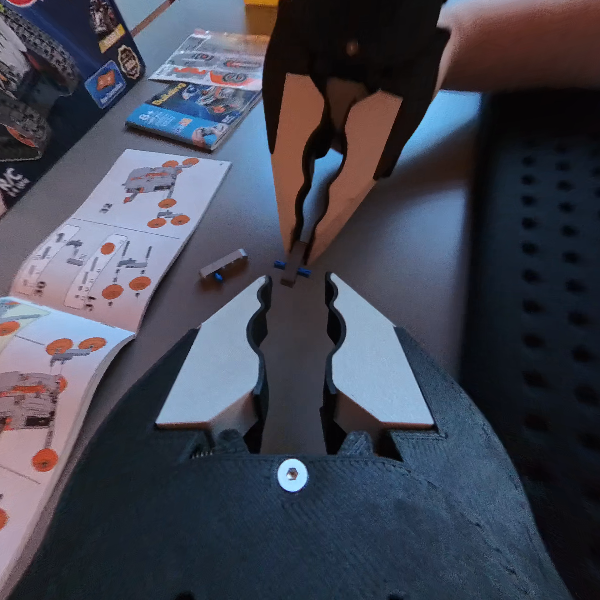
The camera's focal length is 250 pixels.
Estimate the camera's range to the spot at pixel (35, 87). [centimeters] approx. 24.3 cm
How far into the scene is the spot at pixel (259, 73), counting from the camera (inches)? approx. 12.3 in
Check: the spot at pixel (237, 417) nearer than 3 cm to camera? no
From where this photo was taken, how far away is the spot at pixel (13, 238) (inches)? approx. 9.2 in
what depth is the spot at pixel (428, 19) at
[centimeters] approx. 11.9 cm
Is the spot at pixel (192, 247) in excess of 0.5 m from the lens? no
